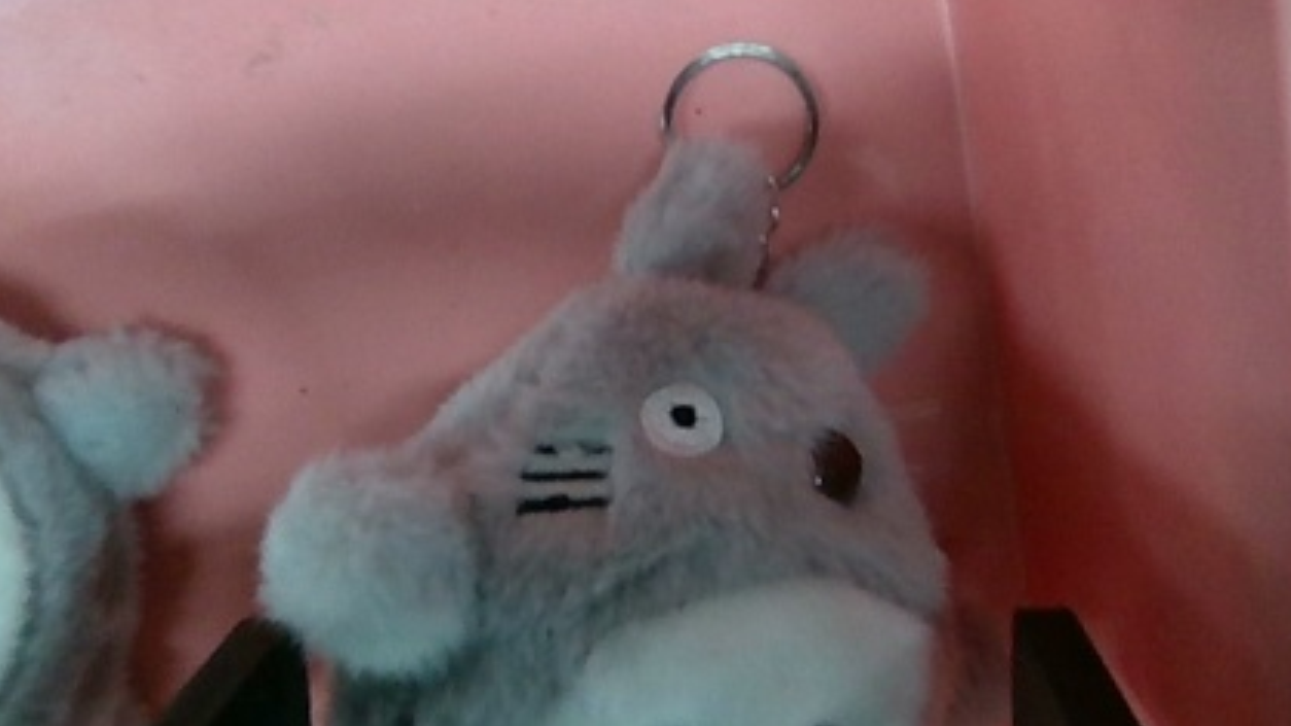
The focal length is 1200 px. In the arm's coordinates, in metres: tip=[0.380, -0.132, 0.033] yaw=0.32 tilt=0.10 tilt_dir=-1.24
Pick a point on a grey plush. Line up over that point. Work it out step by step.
Grey plush: at (640, 505)
Spot straight below the gripper: (660, 634)
Error right in the image: about -0.002 m
Error up in the image: about 0.024 m
Image right, in the arm's axes = (cos(yaw), sin(yaw)) = (cos(0.32), sin(0.32)) = (0.949, 0.315)
Image up, in the arm's axes = (-sin(yaw), cos(yaw)) = (-0.315, 0.949)
Move = error right * image right + error up * image up = -0.002 * (0.949, 0.315) + 0.024 * (-0.315, 0.949) = (-0.009, 0.022) m
New position = tip + move = (0.380, -0.132) + (-0.009, 0.022) = (0.371, -0.110) m
Distance to move = sqrt((-0.009)^2 + 0.022^2) = 0.024 m
Lined up to begin with (within 0.02 m)? 0.024 >= 0.02, so no
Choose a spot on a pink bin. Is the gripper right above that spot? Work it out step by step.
Pink bin: at (1104, 72)
Spot straight below the gripper: (660, 634)
Error right in the image: about 0.050 m
Error up in the image: about 0.079 m
Image right, in the arm's axes = (cos(yaw), sin(yaw)) = (cos(0.32), sin(0.32)) = (0.949, 0.315)
Image up, in the arm's axes = (-sin(yaw), cos(yaw)) = (-0.315, 0.949)
Move = error right * image right + error up * image up = 0.050 * (0.949, 0.315) + 0.079 * (-0.315, 0.949) = (0.023, 0.091) m
New position = tip + move = (0.380, -0.132) + (0.023, 0.091) = (0.403, -0.041) m
Distance to move = sqrt(0.023^2 + 0.091^2) = 0.094 m
Lined up (within 0.02 m)? 0.094 >= 0.02, so no
